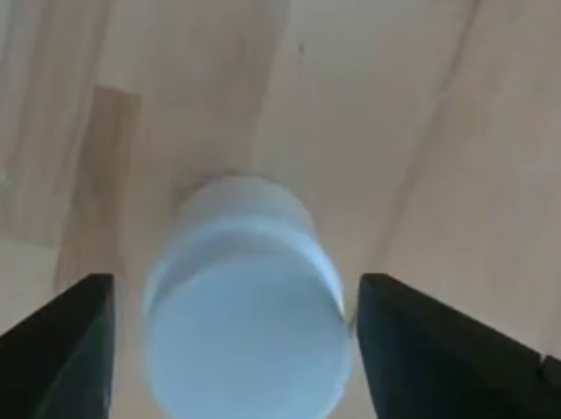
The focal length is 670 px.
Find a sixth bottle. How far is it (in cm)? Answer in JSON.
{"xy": [243, 339], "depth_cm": 11.4}
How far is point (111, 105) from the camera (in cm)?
18.0
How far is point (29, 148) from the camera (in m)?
0.185
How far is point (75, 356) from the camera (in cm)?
7.6
